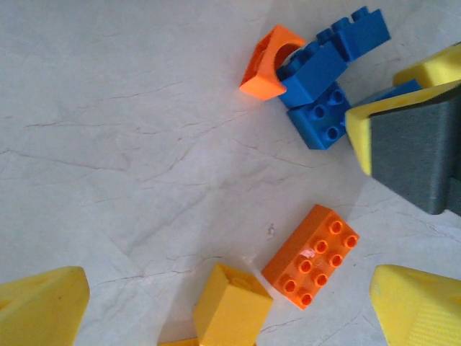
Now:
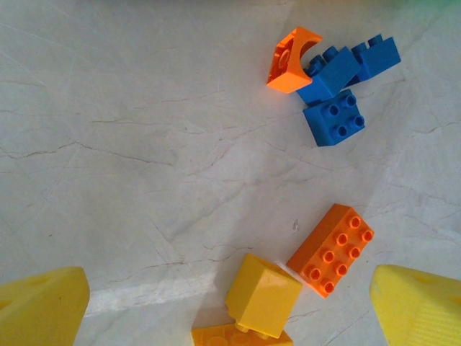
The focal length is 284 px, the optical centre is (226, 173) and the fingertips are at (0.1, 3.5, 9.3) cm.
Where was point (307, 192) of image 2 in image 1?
[284, 193]
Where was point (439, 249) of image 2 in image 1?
[437, 248]
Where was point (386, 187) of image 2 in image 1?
[376, 182]
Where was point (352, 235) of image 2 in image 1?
[333, 241]
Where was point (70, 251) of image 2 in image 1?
[13, 269]
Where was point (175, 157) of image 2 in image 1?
[127, 161]
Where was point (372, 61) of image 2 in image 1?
[356, 38]
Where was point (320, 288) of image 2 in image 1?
[297, 300]
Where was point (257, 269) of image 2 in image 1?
[222, 284]
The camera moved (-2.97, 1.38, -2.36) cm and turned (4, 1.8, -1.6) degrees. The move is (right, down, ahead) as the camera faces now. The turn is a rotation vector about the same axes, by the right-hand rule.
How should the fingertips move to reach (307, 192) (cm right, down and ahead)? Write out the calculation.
Match in image 1: (284, 193)
Lens distortion: small
With the camera's turn undone = (284, 193) rotated by (-4, -1.8, 1.6) degrees = (274, 214)
Disparity in x = 274 - 307 = -33 px
Pixels from centre = 274 - 226 = 48 px
Depth = (focal length * move right - pixels from centre * move ahead) / disparity = (284 * (-2.97) - 48 * (-2.36)) / (-33) = (-843.48 - (-113.28)) / (-33) = -730.2 / (-33) = 22.1 cm
Right of the camera = (x - centre x) * depth / focal length = (307 - 226) * 22.1 / 284 = 6.3 cm
Down from the camera = (y - centre y) * depth / focal length = (192 - 173) * 22.1 / 284 = 1.5 cm
From the fingertips = (right, down, depth) - fingertips = (6.3, 1.5, 22.1) - (0.1, 3.5, 9.3) = (6.2, -2.0, 12.8) cm
Would closing now pinch that exact spot? no
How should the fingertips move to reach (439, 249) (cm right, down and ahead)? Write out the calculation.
Match in image 1: (437, 248)
Lens distortion: small
With the camera's turn undone = (437, 248) rotated by (-4, -1.8, 1.6) degrees = (425, 273)
Disparity in y = 273 - 249 = 24 px
Pixels from centre = 273 - 173 = 100 px
Depth = (focal length * move down - pixels from centre * move ahead) / disparity = (284 * 1.38 - 100 * (-2.36)) / 24 = (391.92 - (-236)) / 24 = 627.92 / 24 = 26.2 cm
Right of the camera: about 19.9 cm
Down from the camera: about 7.1 cm
From the fingertips = (right, down, depth) - fingertips = (19.9, 7.1, 26.2) - (0.1, 3.5, 9.3) = (19.8, 3.6, 16.9) cm
Would closing now pinch that exact spot? no
